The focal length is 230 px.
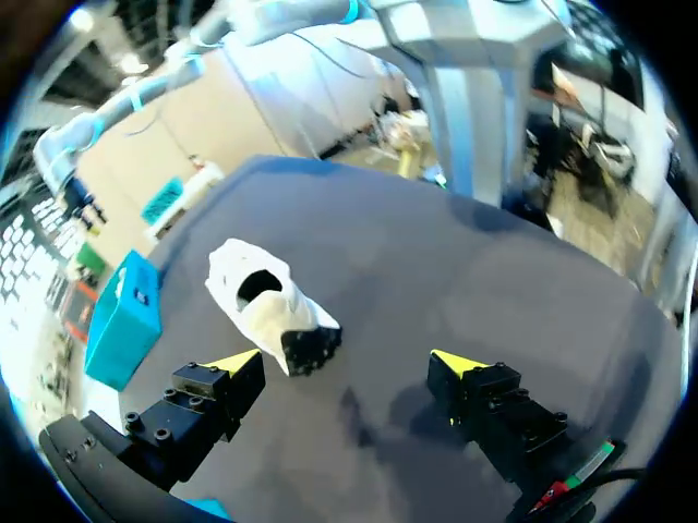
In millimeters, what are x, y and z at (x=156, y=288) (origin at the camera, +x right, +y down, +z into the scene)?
(-606, 68, 545)

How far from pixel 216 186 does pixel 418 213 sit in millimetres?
940

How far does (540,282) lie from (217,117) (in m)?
2.378

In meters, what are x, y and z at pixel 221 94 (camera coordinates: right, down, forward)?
(-1.124, -1.551, 1.401)

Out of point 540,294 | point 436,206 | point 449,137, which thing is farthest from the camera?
point 449,137

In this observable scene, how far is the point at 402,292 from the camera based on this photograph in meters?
0.294

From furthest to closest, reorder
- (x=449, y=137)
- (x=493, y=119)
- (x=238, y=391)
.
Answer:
1. (x=449, y=137)
2. (x=493, y=119)
3. (x=238, y=391)

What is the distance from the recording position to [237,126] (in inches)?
66.47

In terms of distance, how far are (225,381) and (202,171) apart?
2101 mm

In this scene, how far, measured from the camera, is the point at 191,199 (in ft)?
4.602

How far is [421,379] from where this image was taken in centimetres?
21.9

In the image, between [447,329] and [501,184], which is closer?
[447,329]

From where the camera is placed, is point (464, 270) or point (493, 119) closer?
point (464, 270)

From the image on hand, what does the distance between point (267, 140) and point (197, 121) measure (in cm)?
75.2

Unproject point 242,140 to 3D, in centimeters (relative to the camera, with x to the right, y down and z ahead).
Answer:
(-99.8, -121.2, 179.8)

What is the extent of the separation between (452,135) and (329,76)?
2.190 meters

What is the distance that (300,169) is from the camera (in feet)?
2.092

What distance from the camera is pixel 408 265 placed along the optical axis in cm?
31.6

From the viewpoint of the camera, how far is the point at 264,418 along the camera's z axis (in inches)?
9.39

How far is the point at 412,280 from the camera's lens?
299 mm

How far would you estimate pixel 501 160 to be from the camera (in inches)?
20.73

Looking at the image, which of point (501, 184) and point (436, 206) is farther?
point (501, 184)

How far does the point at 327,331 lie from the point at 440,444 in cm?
18.3
